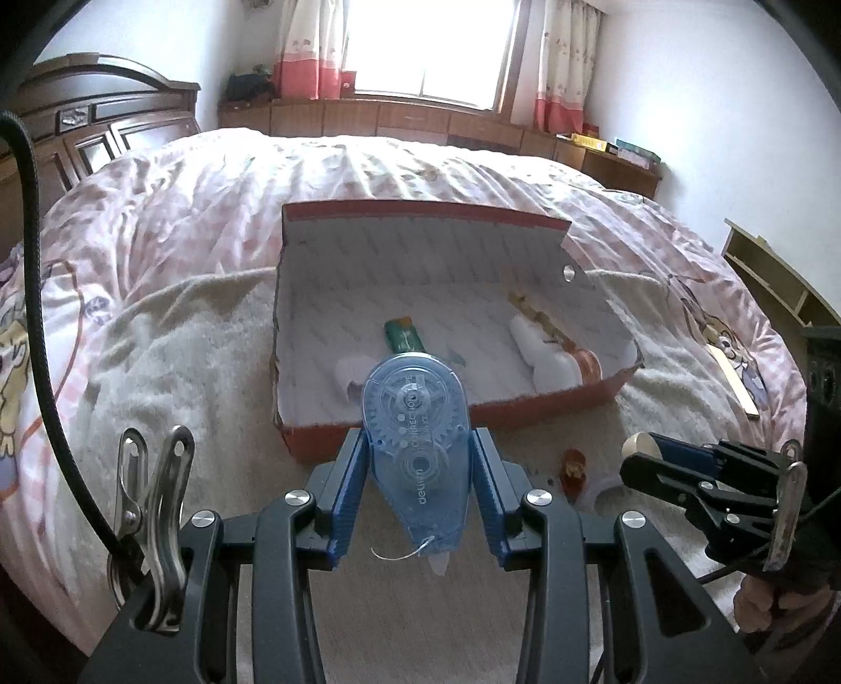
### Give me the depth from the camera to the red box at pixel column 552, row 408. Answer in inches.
8.5 inches.

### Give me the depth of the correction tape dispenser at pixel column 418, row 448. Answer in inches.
4.3 inches.

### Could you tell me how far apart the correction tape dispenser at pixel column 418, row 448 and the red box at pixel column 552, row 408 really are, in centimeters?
It's about 14.3 centimeters.

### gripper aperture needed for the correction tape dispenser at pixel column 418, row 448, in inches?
I'd say 1.4 inches.

